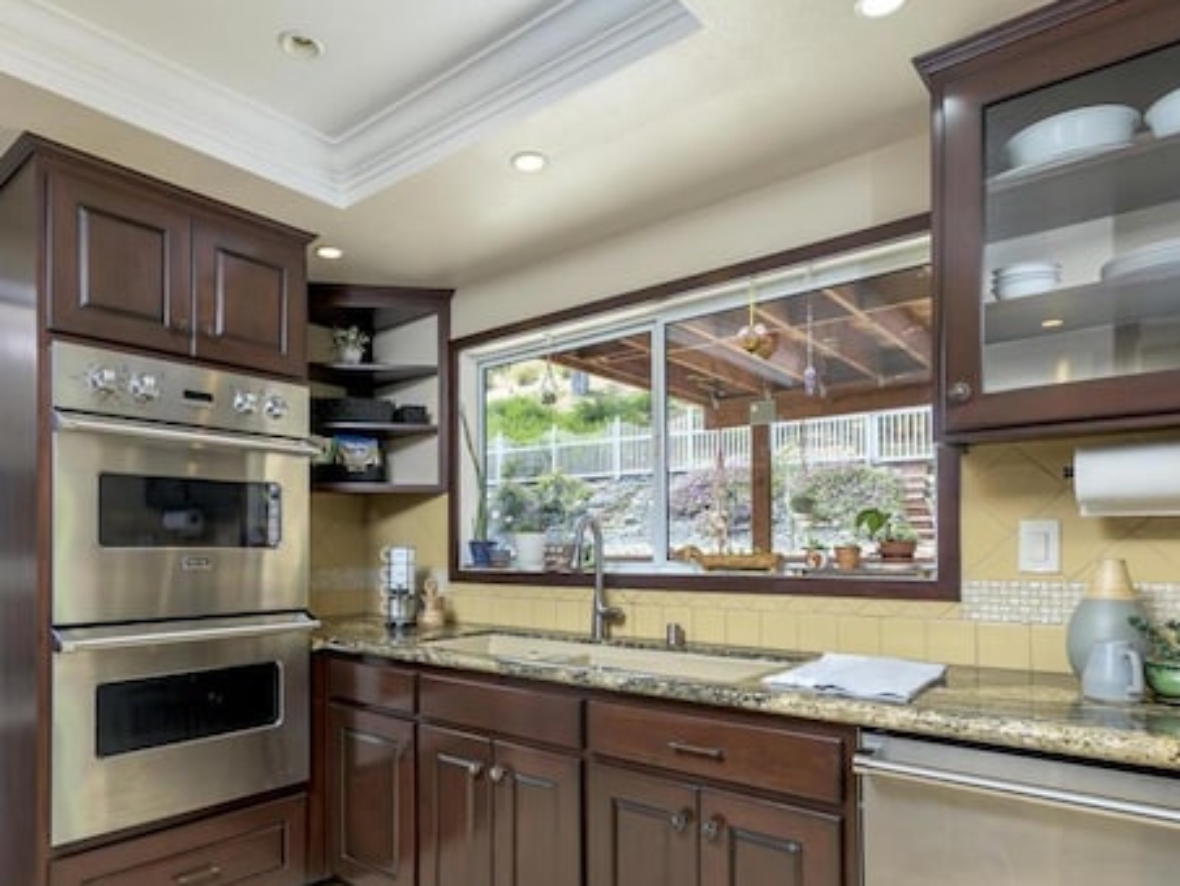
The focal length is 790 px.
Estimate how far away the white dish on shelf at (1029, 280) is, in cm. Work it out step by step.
Edge pixels: (991, 284), (1060, 274)
Physical size ≈ 14.7 cm
Size in pixels = √((1060 - 991)² + (284 - 274)²) = 70 px
Distance = focal length · physical size / size in pixels = 790 · 14.7 / 70 = 165.9 cm
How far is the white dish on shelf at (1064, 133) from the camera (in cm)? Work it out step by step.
Edge pixels: (1007, 152), (1140, 117)
Physical size ≈ 27.7 cm
Size in pixels = √((1140 - 1007)² + (152 - 117)²) = 138 px
Distance = focal length · physical size / size in pixels = 790 · 27.7 / 138 = 158.6 cm
